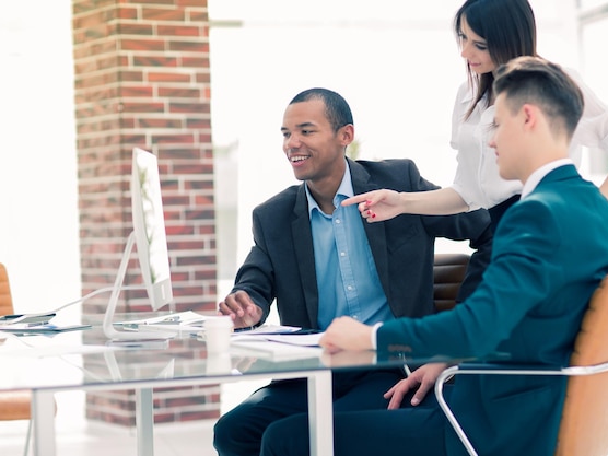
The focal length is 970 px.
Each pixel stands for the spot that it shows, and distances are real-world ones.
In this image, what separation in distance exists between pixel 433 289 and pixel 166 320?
2.72 feet

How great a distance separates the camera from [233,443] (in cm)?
279

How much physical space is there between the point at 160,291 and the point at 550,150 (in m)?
0.97

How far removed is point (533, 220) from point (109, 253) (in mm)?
3449

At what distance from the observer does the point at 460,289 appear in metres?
2.81

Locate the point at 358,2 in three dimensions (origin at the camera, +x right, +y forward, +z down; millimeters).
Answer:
(468, 8373, -1948)

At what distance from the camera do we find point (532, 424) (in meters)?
1.91

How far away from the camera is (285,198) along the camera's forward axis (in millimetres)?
3049

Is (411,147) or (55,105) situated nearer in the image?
(55,105)

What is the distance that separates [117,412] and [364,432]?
3006 mm

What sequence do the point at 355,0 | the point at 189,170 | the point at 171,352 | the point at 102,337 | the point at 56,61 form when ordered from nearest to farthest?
the point at 171,352, the point at 102,337, the point at 189,170, the point at 56,61, the point at 355,0

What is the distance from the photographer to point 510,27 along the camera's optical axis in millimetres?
2625

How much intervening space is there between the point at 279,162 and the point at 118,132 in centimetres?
296

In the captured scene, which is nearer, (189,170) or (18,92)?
(189,170)

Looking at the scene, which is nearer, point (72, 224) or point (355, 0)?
point (72, 224)

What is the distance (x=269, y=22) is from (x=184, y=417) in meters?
4.03

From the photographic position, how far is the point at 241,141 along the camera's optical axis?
764 cm

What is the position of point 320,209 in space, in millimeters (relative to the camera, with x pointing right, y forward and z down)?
(53, 3017, -58)

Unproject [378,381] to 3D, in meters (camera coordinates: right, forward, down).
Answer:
(0.22, 2.79, 0.44)

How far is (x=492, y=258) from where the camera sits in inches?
72.9

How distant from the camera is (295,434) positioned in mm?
2301

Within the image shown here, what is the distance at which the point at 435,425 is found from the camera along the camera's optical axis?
210 centimetres

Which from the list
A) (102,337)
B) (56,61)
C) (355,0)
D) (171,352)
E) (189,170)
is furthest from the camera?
(355,0)
